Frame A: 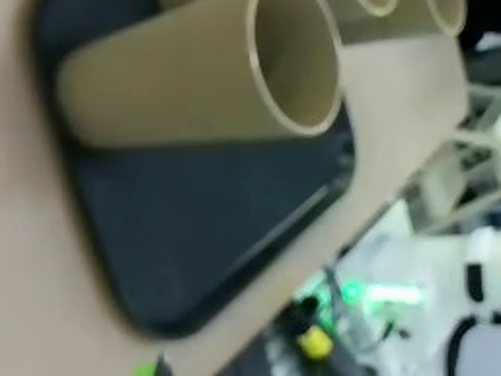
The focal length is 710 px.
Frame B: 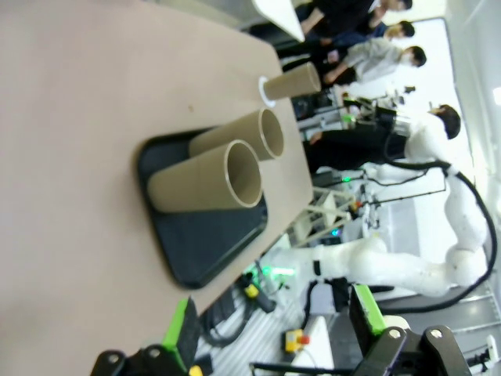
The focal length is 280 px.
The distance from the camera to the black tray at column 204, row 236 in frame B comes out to 512 millimeters.
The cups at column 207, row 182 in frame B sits 341 millimeters from the camera.
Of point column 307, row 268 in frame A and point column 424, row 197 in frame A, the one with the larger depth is point column 424, row 197 in frame A.
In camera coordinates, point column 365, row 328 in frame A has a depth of 950 millimeters.
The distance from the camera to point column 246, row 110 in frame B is 718 millimeters.
